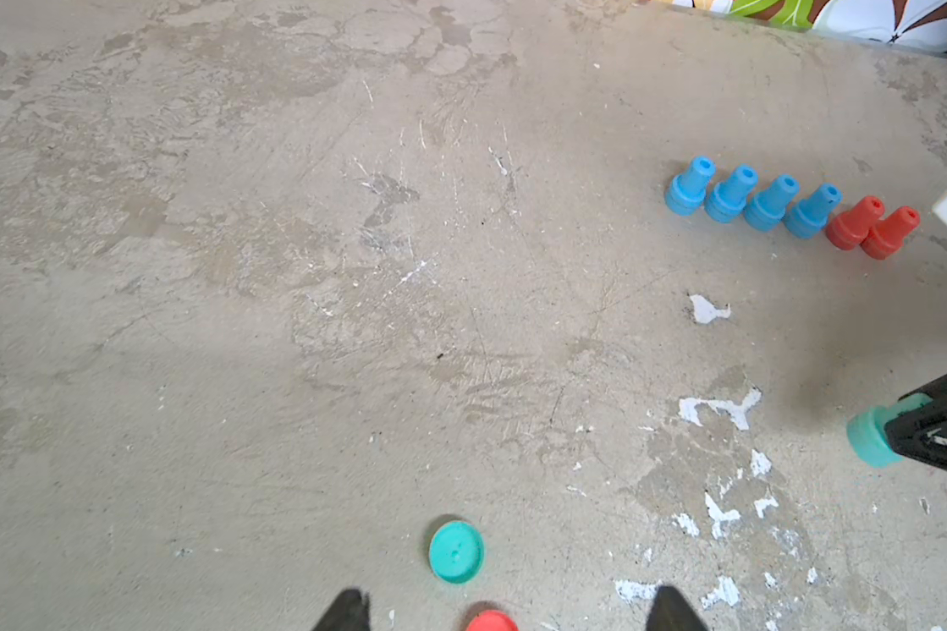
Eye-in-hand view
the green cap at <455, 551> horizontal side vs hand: left
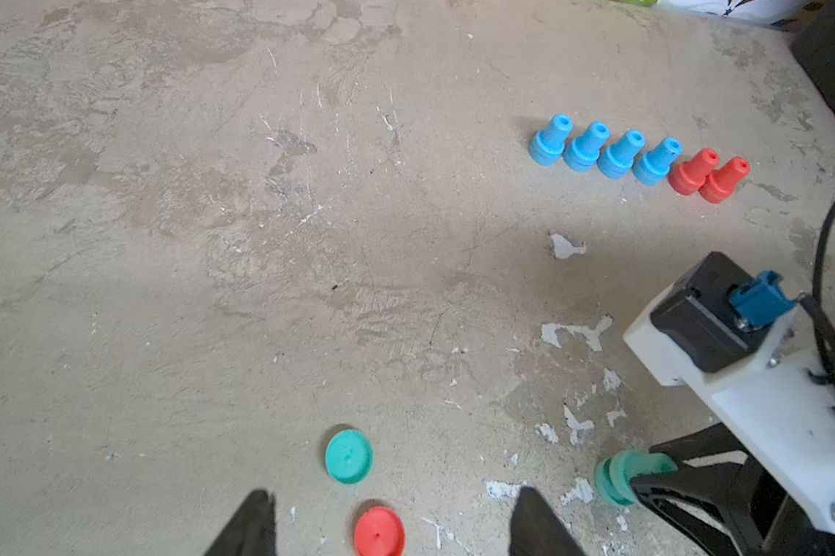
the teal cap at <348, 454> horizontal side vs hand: left
